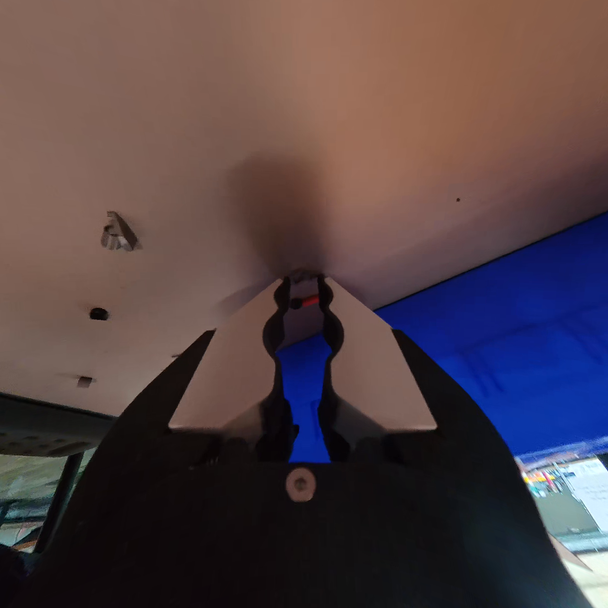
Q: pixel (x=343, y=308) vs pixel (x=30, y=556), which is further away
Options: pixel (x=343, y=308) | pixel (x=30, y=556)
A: pixel (x=30, y=556)
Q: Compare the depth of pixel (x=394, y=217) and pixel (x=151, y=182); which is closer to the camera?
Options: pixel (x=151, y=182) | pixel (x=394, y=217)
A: pixel (x=151, y=182)
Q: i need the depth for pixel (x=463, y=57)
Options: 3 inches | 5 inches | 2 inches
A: 3 inches
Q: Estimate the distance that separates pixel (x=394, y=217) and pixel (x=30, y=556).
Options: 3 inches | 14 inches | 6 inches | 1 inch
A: 14 inches
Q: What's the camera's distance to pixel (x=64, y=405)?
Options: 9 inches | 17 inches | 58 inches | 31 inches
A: 9 inches
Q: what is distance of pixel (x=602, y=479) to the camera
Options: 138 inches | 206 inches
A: 138 inches
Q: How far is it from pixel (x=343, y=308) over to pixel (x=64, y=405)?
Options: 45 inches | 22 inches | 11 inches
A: 11 inches
